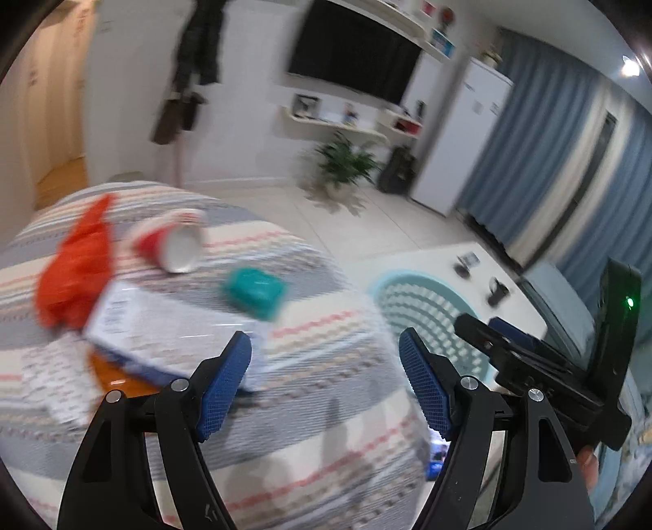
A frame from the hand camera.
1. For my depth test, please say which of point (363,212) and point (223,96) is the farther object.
Point (363,212).
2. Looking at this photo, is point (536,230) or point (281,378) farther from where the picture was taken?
Point (536,230).
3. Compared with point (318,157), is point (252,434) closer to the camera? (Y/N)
Y.
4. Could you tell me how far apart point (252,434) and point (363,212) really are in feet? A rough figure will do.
6 feet.
